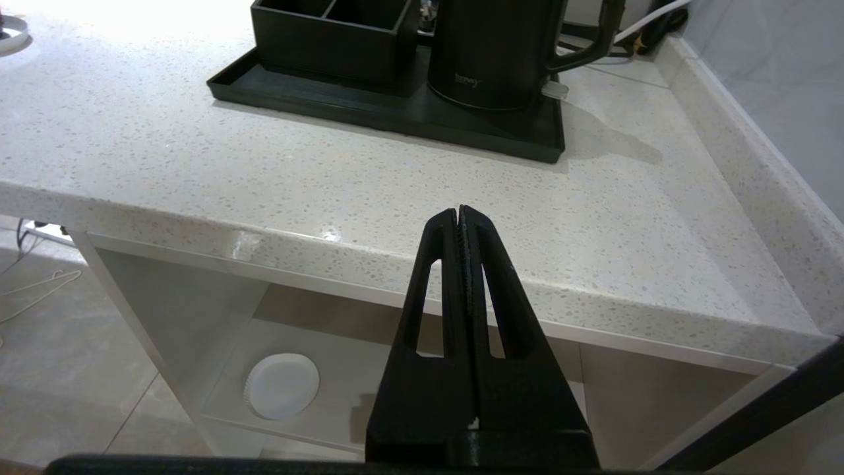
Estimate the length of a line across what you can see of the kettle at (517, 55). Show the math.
Actual size ≈ 17.8 cm
Endpoints: (431, 55), (604, 55)
Apparent size = 604 - 431 = 173 px
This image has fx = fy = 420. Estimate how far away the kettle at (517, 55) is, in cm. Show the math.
Depth = focal length · actual size / apparent size = 420 · 17.8 / 173 = 43.2 cm
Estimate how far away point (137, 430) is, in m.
1.03
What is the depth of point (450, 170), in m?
0.37
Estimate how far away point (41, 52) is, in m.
0.46
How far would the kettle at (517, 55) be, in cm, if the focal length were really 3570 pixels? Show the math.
Depth = focal length · actual size / apparent size = 3570 · 17.8 / 173 = 367.3 cm
